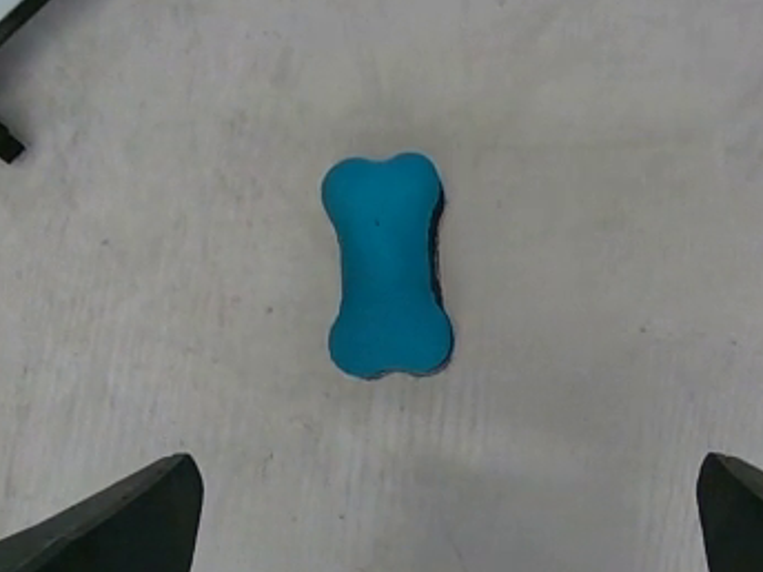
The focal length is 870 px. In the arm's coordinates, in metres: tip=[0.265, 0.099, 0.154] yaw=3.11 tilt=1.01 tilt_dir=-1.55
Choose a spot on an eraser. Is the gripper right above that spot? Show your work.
Eraser: pixel (384, 258)
Going straight down, the gripper lands at: (489, 486)
Offset right in the picture ~ -0.032 m
Offset up in the picture ~ 0.074 m
Picture right, in the arm's axes = (cos(yaw), sin(yaw)) = (cos(3.11), sin(3.11)) = (-1.000, 0.032)
Picture up, in the arm's axes = (-sin(yaw), cos(yaw)) = (-0.032, -1.000)
Move = offset right * picture right + offset up * picture up = -0.032 * (-1.000, 0.032) + 0.074 * (-0.032, -1.000) = (0.030, -0.075) m
Target = tip + move = (0.265, 0.099) + (0.030, -0.075) = (0.295, 0.024) m
Length of the move = sqrt(0.030**2 + (-0.075)**2) = 0.081 m
Lined up (within 0.02 m)? 0.081 >= 0.02, so no
